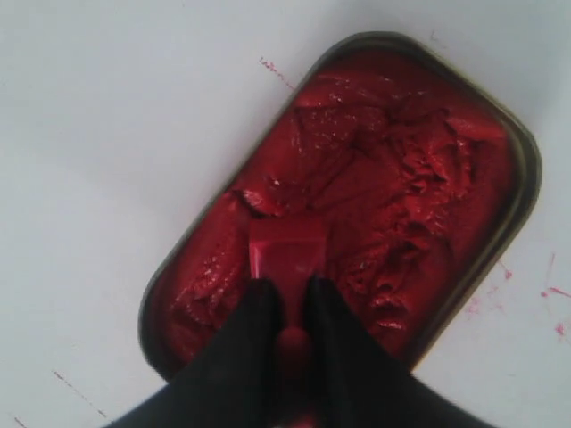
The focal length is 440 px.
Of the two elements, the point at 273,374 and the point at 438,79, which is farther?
the point at 438,79

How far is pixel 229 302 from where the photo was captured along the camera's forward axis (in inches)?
5.77

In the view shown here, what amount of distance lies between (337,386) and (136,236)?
0.370ft

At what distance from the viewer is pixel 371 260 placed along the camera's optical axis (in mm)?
156

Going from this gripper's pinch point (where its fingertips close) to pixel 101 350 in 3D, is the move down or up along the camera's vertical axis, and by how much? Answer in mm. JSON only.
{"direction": "down", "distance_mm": 26}

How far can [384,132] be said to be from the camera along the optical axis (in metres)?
0.154

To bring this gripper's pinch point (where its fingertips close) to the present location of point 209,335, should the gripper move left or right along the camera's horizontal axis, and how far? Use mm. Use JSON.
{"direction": "left", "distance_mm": 26}

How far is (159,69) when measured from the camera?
0.163m

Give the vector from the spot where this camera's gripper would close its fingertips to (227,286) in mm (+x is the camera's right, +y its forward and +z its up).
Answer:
(-21, 26, 1)

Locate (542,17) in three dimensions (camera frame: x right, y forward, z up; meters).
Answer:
(0.095, 0.163, 0.065)

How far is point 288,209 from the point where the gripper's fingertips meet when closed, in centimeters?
3.9

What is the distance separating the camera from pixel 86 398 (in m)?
0.163

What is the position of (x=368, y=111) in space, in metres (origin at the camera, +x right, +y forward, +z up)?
(0.029, 0.150, 0.028)

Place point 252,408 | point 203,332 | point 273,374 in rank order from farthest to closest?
point 203,332 → point 273,374 → point 252,408

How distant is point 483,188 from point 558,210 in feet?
0.112

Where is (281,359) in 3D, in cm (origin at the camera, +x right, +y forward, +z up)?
(-0.1, 10.1, -3.8)

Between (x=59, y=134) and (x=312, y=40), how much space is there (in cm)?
10.0

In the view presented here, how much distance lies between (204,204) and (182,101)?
39 millimetres

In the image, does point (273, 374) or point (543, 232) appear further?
point (543, 232)

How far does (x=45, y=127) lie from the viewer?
6.44 inches

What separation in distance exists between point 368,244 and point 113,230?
0.093 m

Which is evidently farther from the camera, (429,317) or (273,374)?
(429,317)

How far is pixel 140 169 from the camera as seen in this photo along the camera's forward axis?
163mm

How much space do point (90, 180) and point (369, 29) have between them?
0.117m

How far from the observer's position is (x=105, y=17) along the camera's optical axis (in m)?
0.164

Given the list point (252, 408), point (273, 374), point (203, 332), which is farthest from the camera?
point (203, 332)

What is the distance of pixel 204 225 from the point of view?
143mm
